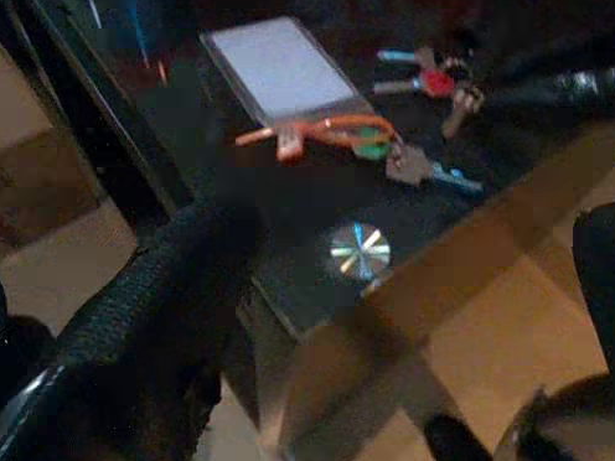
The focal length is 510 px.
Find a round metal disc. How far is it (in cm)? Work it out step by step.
Position in the image: (358, 245)
Edge pixels: (330, 250), (389, 250)
Size in the image = 389 - 330 = 59 px
True size ≈ 3.1 cm
Distance from the camera = focal length · true size / size in the image = 510 · 3.1 / 59 = 26.8 cm
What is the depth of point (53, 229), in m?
0.816
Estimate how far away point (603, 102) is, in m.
0.244
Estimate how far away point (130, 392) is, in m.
0.061
